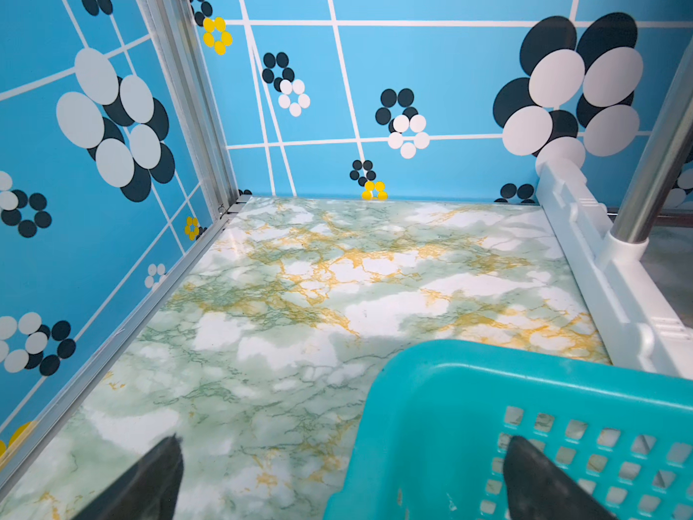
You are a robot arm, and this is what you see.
fingertip plane to the teal basket at pixel <678, 449> (cm) = 1.6
the teal basket at pixel <678, 449> left-right offset (cm; count right as positive) = 12.4
